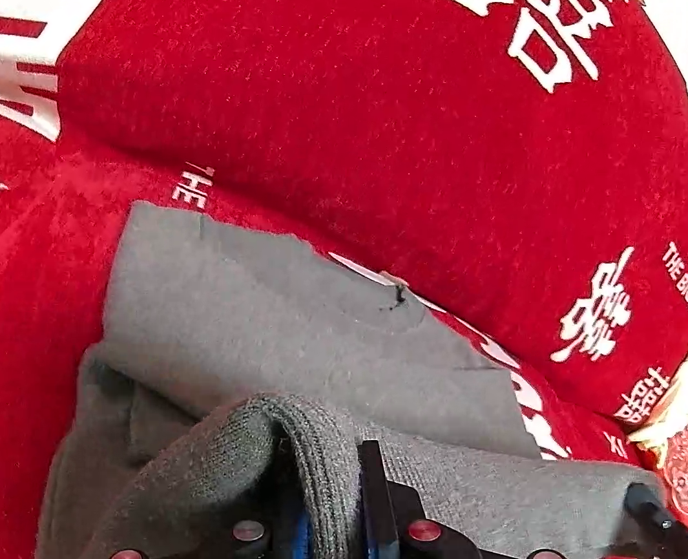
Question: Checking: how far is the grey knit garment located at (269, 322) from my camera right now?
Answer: 28.5 cm.

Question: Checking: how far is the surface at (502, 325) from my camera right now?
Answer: 50.8 cm.

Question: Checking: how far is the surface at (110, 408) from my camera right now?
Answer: 16.6 cm.

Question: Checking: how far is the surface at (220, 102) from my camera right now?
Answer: 31.0 cm.

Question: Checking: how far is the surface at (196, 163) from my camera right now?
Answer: 36.2 cm.

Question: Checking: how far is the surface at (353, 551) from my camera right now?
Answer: 7.6 cm.

